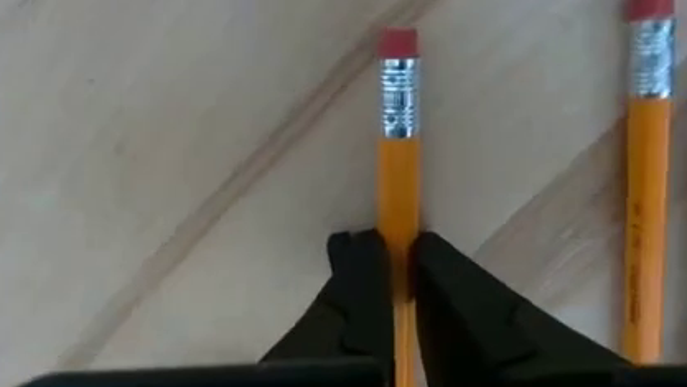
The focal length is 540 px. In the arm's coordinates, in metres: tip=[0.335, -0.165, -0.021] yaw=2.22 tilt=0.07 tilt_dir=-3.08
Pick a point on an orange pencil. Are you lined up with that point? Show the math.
Orange pencil: at (396, 168)
Going straight down, the gripper lands at: (401, 250)
Gap right in the image ~ -0.003 m
Gap up in the image ~ 0.021 m
Image right, in the arm's axes = (cos(yaw), sin(yaw)) = (cos(2.22), sin(2.22)) = (-0.605, 0.797)
Image up, in the arm's axes = (-sin(yaw), cos(yaw)) = (-0.797, -0.605)
Move = gap right * image right + gap up * image up = -0.003 * (-0.605, 0.797) + 0.021 * (-0.797, -0.605) = (-0.015, -0.015) m
Target = tip + move = (0.335, -0.165) + (-0.015, -0.015) = (0.320, -0.180) m
Distance to move = sqrt((-0.015)**2 + (-0.015)**2) = 0.021 m
Lined up (within 0.02 m)? 0.021 >= 0.02, so no
